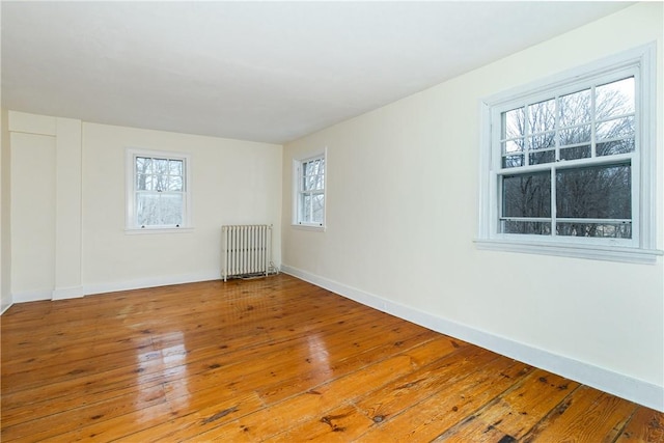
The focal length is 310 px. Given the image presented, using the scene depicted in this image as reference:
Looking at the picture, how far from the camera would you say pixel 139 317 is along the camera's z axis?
3.49 m

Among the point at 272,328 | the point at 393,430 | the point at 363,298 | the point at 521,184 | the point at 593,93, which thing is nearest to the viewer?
the point at 393,430

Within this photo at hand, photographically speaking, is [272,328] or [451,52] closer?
[451,52]

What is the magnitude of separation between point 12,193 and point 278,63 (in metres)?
3.94

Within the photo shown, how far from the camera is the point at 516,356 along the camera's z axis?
2.51 m

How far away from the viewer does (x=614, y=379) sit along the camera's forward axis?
2025 millimetres

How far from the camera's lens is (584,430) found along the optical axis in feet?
5.64

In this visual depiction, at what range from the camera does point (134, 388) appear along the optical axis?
211 cm

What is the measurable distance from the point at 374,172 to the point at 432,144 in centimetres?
89

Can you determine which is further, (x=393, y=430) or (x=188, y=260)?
(x=188, y=260)

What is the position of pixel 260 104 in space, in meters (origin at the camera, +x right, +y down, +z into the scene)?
(-0.83, -1.36, 3.66)

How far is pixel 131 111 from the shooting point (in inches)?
154

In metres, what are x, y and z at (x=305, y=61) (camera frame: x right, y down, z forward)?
(-0.22, -1.33, 2.61)

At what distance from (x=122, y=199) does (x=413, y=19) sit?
15.0 feet

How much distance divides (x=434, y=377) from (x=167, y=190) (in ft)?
15.2

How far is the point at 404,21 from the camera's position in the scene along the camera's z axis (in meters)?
2.05

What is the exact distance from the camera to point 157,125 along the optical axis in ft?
14.9

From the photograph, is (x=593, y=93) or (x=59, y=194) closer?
(x=593, y=93)

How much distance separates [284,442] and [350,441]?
336 millimetres

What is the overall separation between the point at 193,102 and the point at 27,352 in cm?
281

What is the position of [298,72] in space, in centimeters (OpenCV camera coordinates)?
(-30, -134, 281)

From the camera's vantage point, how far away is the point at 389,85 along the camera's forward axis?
3.11 meters

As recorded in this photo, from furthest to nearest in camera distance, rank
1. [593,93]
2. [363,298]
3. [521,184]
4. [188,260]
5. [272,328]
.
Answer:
1. [188,260]
2. [363,298]
3. [272,328]
4. [521,184]
5. [593,93]
